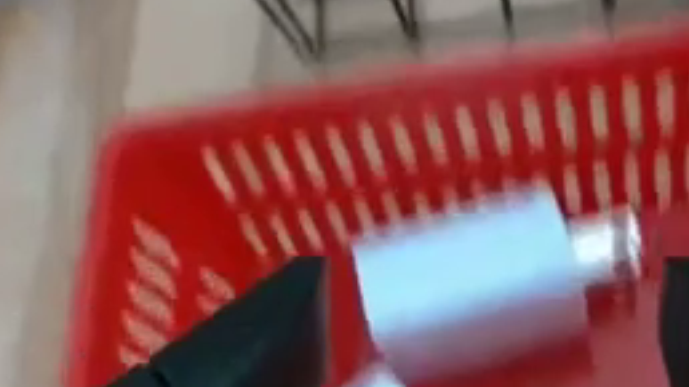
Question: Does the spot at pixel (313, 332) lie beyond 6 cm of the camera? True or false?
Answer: True

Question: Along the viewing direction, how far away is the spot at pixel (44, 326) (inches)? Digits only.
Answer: 9.4

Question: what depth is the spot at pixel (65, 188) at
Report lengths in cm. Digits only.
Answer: 26.1

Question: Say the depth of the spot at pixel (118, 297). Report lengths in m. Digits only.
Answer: 0.176

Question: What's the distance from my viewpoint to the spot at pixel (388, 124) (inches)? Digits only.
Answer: 7.1

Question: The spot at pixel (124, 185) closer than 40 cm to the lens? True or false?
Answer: True

